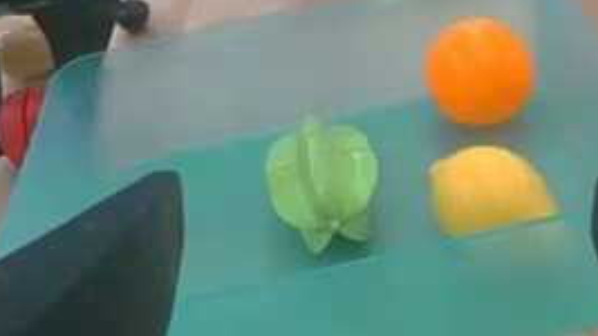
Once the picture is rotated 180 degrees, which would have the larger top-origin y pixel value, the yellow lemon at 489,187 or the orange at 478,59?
the orange
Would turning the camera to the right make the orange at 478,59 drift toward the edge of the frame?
no
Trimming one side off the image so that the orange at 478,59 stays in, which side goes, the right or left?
left
